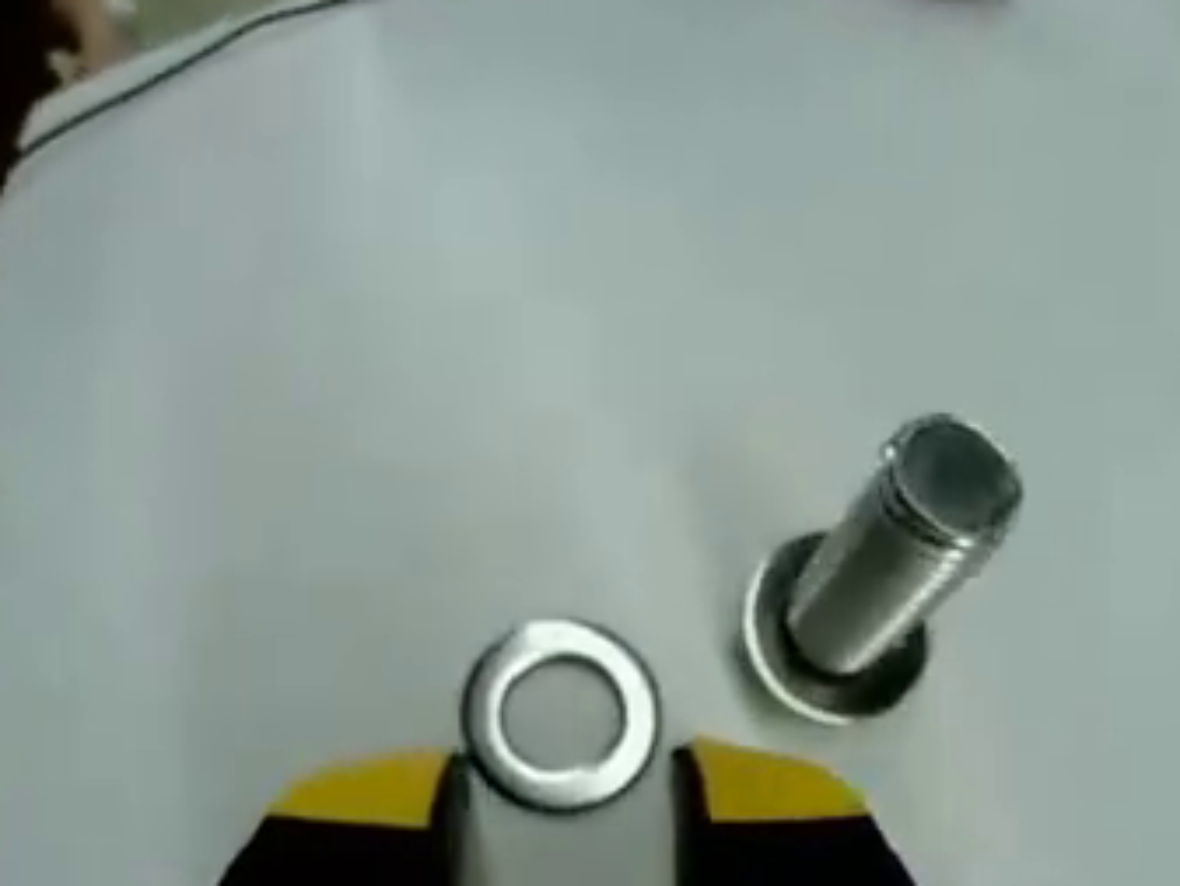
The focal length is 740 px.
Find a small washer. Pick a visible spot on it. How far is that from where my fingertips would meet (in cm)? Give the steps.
Where the fingertips would meet: pixel (562, 764), depth ≈ 12.5 cm
Small washer: pixel (533, 646), depth ≈ 13.6 cm
Forward = object depth - fingertip depth = 13.6 - 12.5 = 1.1 cm
Right of the fingertips ≈ -0.5 cm
Down from the fingertips ≈ -2.0 cm
Straight-line distance = sqrt(forward^2 + right^2 + down^2) = sqrt(1.1^2 + (-0.5)^2 + (-2.0)^2) = 2.3 cm
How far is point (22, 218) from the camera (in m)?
0.235
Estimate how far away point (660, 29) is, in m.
0.268
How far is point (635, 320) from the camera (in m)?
0.180
